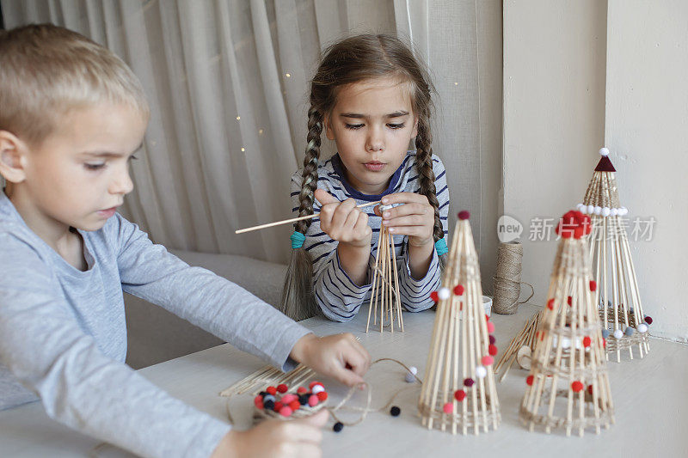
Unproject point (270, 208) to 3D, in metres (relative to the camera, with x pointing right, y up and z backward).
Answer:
(-0.24, 0.07, -1.85)

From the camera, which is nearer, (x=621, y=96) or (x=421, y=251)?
(x=621, y=96)

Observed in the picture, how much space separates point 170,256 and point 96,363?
0.39m

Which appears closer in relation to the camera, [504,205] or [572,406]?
[572,406]

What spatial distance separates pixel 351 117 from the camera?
114 centimetres

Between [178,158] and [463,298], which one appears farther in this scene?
[178,158]

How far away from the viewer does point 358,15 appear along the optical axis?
4.74 feet

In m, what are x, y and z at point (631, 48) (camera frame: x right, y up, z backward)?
(0.47, 0.29, -0.94)

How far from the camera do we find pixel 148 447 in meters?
0.60

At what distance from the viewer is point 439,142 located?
1344 millimetres

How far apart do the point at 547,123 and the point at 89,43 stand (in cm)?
79

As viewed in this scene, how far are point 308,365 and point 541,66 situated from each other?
698 millimetres

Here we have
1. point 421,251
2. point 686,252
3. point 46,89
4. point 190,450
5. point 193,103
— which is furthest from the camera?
point 193,103

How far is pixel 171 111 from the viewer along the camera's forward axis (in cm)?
220

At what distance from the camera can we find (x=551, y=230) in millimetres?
1111

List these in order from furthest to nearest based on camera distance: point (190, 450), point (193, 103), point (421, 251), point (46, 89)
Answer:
point (193, 103) → point (421, 251) → point (46, 89) → point (190, 450)

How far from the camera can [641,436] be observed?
68cm

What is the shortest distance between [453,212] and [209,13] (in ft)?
3.61

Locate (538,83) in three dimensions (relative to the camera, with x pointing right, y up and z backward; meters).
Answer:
(0.37, 0.27, -1.09)

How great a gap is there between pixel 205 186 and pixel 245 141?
1.21ft

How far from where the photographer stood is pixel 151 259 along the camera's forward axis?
3.23ft

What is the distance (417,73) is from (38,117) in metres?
0.75

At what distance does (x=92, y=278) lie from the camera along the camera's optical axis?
902 mm
